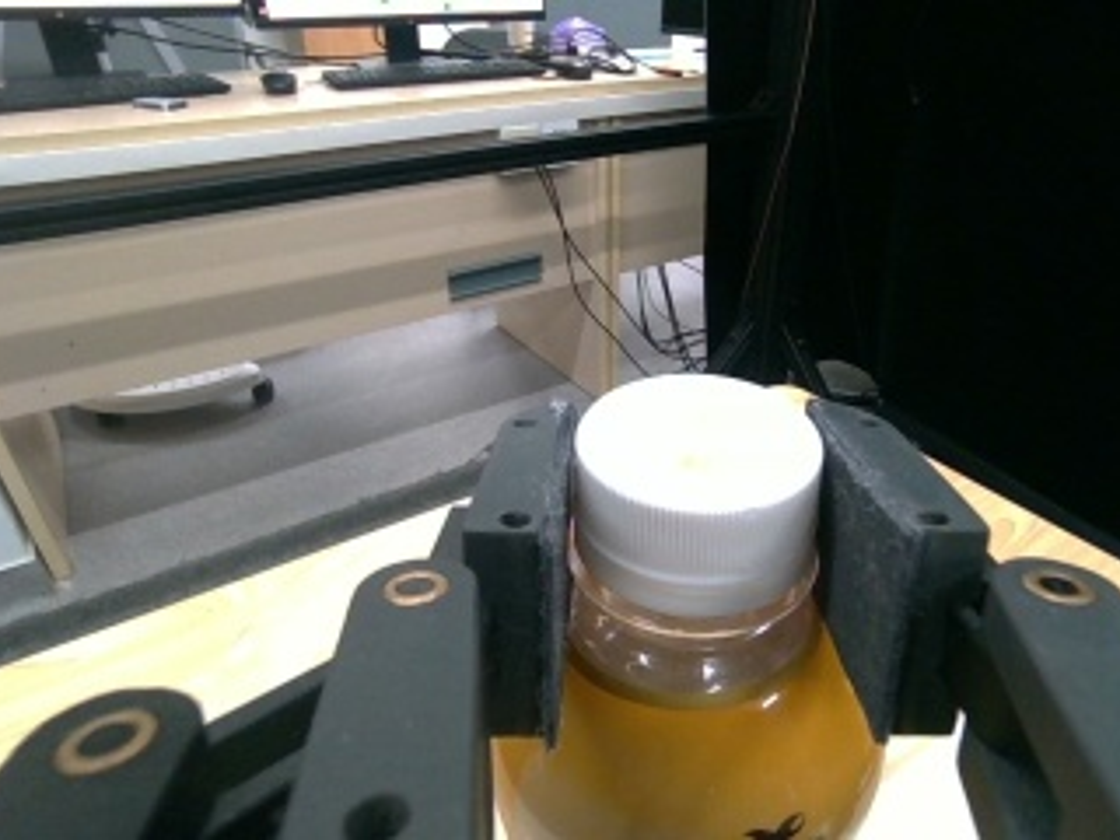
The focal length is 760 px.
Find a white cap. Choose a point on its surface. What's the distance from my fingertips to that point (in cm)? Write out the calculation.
Where the fingertips would meet: at (679, 463), depth ~ 11.2 cm
White cap: at (705, 565), depth ~ 7.6 cm
Ahead = object depth - fingertip depth = 7.6 - 11.2 = -3.6 cm
Right of the fingertips ~ -0.1 cm
Down from the fingertips ~ 0.8 cm
Total distance = sqrt(ahead**2 + right**2 + down**2) = sqrt((-3.6)**2 + (-0.1)**2 + 0.8**2) = 3.7 cm
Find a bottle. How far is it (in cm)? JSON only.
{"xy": [715, 747], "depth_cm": 7.8}
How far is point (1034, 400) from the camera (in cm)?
139.8
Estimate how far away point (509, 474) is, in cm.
8.1
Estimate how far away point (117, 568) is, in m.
1.386
